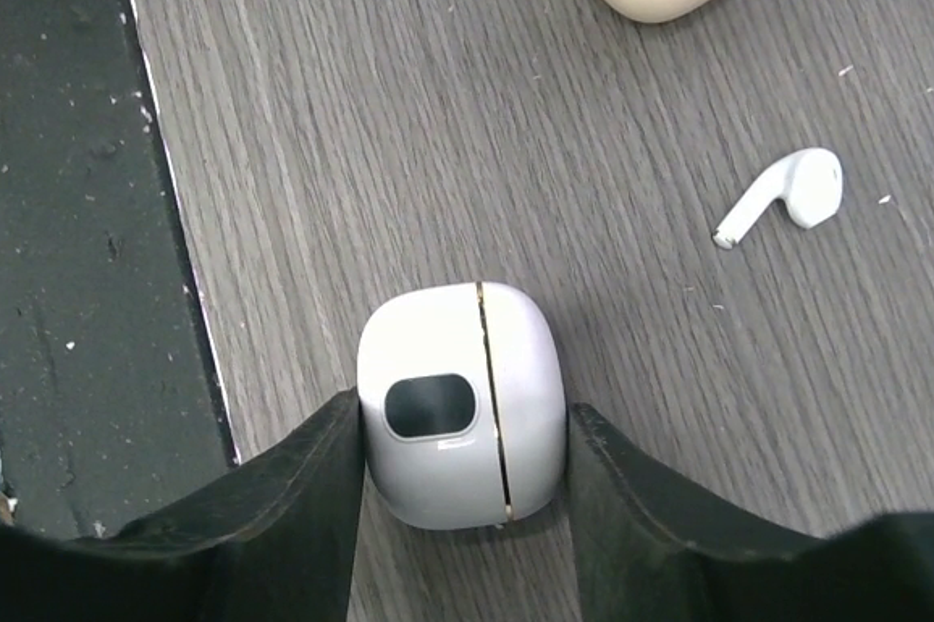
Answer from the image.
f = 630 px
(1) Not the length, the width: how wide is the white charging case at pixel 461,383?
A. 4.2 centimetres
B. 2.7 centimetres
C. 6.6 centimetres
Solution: A.
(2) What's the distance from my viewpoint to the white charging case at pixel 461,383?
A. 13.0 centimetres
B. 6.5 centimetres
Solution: A.
